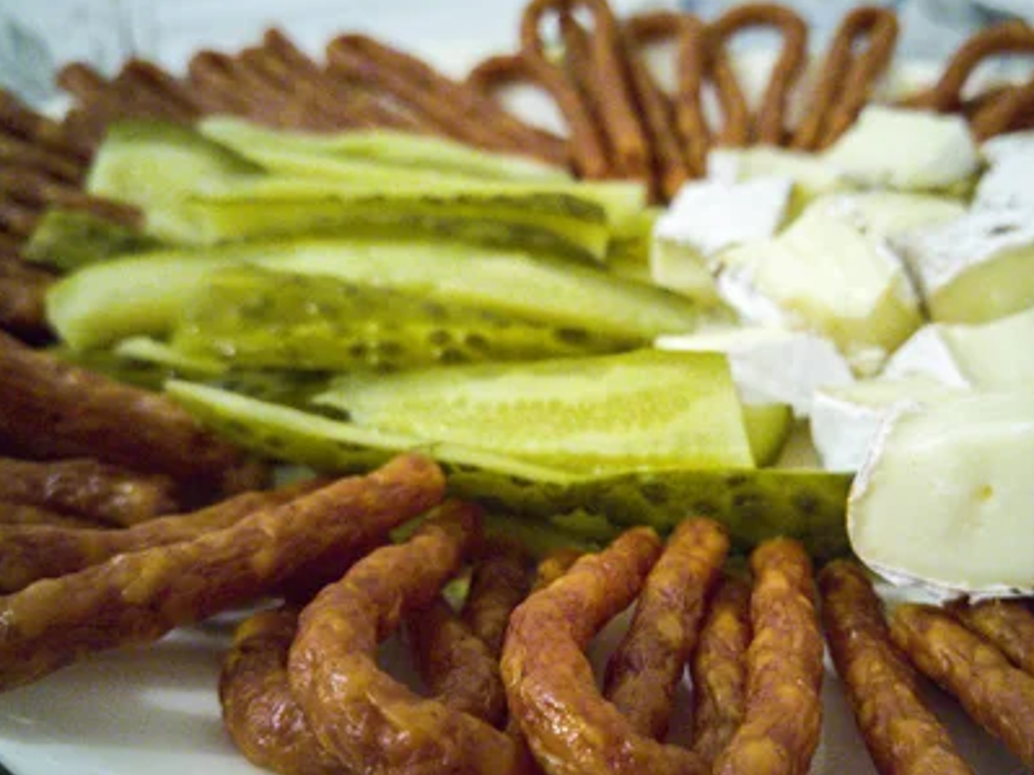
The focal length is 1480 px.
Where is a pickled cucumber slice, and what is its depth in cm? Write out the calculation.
Location: (550, 485)
Opposite edges: (167, 387), (840, 522)
Size in the image = sqrt((840 - 167)**2 + (522 - 387)**2) = 686 px
True size ~ 8.9 cm
Distance = focal length * true size / size in the image = 1480 * 8.9 / 686 = 19.2 cm
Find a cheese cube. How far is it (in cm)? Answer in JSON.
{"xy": [983, 491], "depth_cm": 16.5}
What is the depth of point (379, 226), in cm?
23.4
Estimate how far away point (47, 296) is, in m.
0.226
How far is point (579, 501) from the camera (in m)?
0.191
